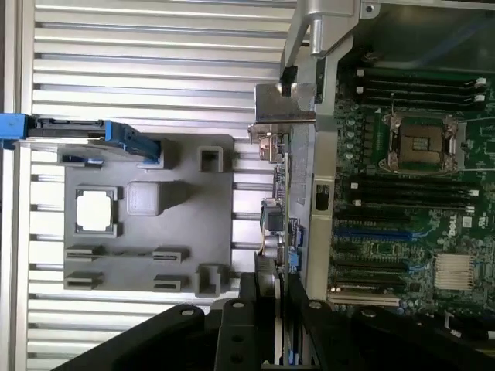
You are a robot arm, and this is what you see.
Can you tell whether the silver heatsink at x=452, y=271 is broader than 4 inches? No.
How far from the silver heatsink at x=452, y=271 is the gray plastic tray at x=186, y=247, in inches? 13.2 inches.
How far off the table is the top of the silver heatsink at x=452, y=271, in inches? 0.8 inches.
